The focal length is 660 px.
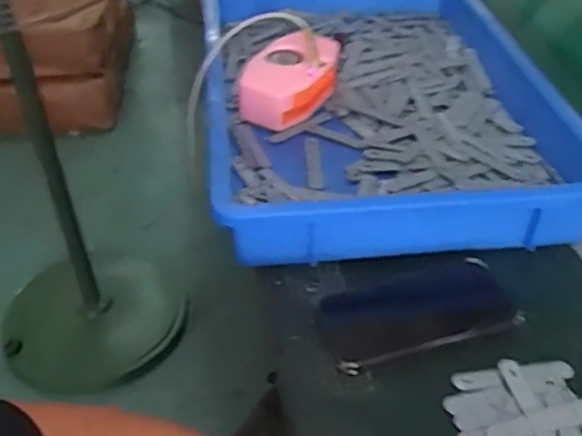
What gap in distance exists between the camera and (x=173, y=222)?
1823 millimetres

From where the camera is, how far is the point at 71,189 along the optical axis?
200.2 cm

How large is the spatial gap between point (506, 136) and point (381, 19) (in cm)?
32.8

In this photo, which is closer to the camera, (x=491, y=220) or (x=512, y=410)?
(x=512, y=410)

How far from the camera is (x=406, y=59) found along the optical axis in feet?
2.884

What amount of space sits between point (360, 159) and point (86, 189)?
1.428 metres

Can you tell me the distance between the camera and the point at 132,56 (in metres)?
2.439

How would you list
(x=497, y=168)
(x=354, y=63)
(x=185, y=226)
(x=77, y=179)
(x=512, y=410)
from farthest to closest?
1. (x=77, y=179)
2. (x=185, y=226)
3. (x=354, y=63)
4. (x=497, y=168)
5. (x=512, y=410)

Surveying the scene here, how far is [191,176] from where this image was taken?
1950 millimetres

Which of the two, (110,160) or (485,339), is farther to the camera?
(110,160)

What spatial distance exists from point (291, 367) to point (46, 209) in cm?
169.5

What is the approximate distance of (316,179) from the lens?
0.695 meters

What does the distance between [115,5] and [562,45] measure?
56.51 inches

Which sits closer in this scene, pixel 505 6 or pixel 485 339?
pixel 485 339

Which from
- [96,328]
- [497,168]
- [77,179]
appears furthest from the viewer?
[77,179]

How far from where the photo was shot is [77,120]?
6.875 feet

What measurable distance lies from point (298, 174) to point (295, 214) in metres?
0.164

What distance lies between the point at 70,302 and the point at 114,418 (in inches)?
47.61

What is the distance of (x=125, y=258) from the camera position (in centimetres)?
172.2

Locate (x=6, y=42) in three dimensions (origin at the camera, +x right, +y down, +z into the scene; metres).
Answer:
(-0.849, -0.525, 1.989)

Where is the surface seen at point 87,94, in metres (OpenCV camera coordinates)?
(-0.631, -0.385, 2.068)

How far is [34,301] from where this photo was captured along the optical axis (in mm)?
1532

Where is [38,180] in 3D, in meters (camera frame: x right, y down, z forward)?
(-0.787, -0.117, 2.079)
